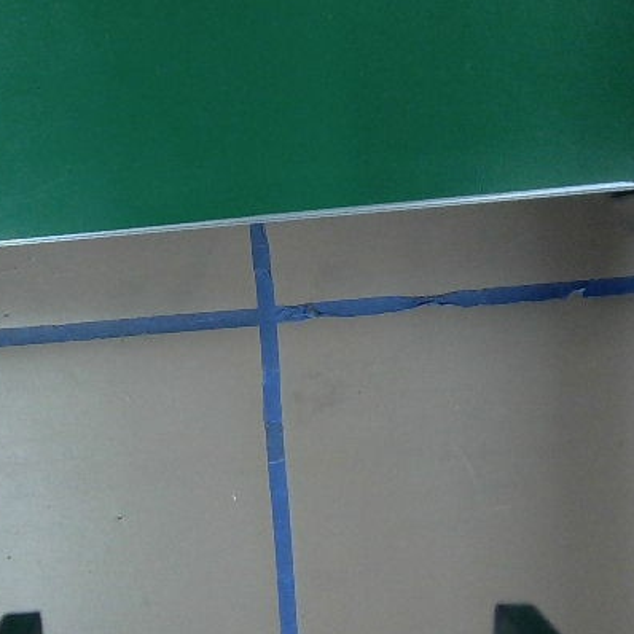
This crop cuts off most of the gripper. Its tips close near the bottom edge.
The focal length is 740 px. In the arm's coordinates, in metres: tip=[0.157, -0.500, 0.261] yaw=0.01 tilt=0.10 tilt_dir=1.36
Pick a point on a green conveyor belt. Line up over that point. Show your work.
Green conveyor belt: pixel (176, 104)
Where the gripper would land: (221, 451)
Offset right in the picture ≈ -0.020 m
Offset up in the picture ≈ 0.174 m
Picture right, in the arm's axes = (cos(yaw), sin(yaw)) = (cos(0.01), sin(0.01)) = (1.000, 0.010)
Picture up, in the arm's axes = (-sin(yaw), cos(yaw)) = (-0.010, 1.000)
Move = offset right * picture right + offset up * picture up = -0.020 * (1.000, 0.010) + 0.174 * (-0.010, 1.000) = (-0.022, 0.174) m
New position = tip + move = (0.157, -0.500) + (-0.022, 0.174) = (0.135, -0.326) m
Distance to move = sqrt((-0.022)^2 + 0.174^2) = 0.175 m
Lined up before moving (within 0.02 m)? 0.175 >= 0.02, so no
